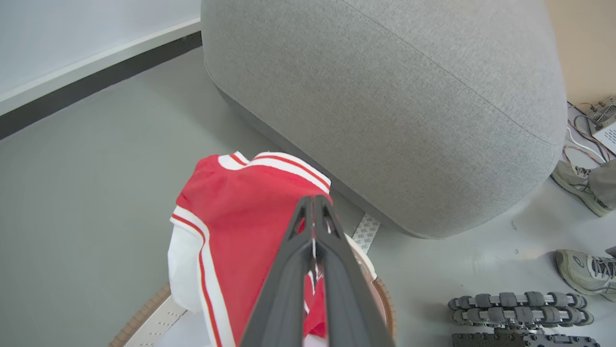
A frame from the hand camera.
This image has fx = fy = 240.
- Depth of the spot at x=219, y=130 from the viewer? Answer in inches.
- Approximately 20.7 inches.
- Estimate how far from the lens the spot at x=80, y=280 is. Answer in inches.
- I'd estimate 13.1 inches.
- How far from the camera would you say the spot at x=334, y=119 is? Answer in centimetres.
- Close to 32.9 centimetres.
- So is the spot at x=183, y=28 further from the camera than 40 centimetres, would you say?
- Yes
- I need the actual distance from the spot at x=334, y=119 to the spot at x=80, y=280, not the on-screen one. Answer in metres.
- The distance is about 0.444 metres.
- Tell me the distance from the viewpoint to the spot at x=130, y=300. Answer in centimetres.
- Looks like 33.9 centimetres.
